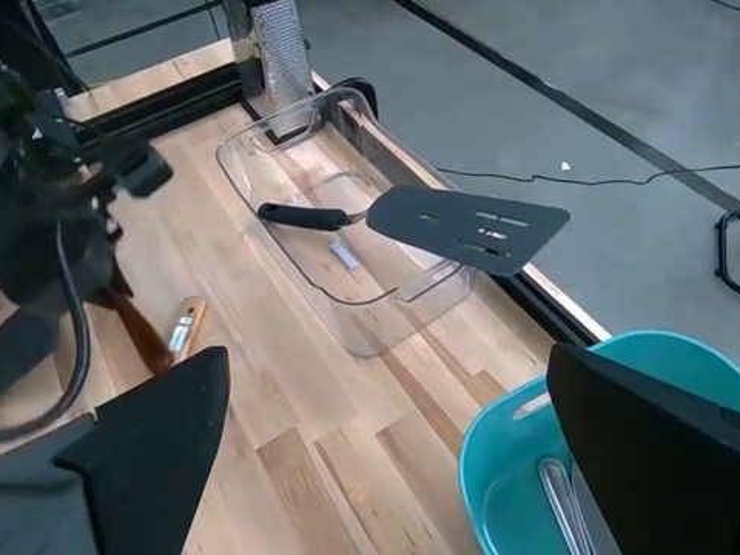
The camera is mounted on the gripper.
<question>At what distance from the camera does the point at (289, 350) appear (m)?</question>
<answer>0.473</answer>
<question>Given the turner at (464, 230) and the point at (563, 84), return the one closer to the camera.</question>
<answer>turner at (464, 230)</answer>
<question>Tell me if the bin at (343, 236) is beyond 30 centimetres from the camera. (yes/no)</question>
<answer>Yes</answer>
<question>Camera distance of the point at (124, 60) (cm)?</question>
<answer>256.8</answer>
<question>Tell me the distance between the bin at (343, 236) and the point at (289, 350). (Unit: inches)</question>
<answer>5.9</answer>
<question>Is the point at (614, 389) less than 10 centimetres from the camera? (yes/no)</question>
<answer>Yes</answer>
